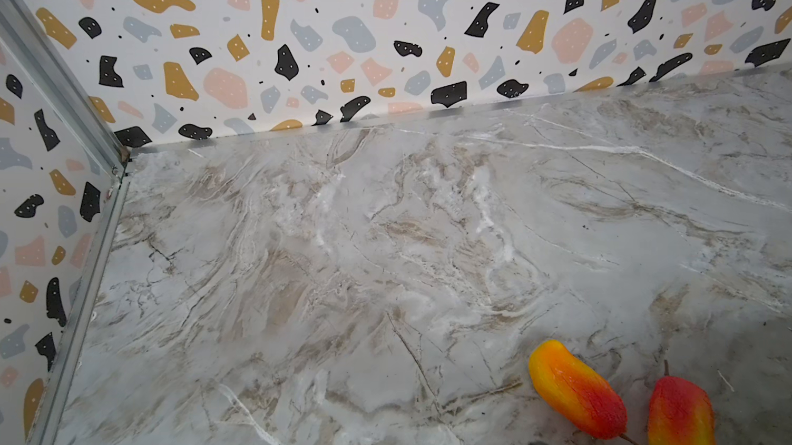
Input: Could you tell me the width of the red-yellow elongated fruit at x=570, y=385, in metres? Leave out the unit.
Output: 0.042
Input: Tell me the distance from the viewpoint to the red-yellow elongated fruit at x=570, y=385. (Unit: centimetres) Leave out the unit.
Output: 28.7
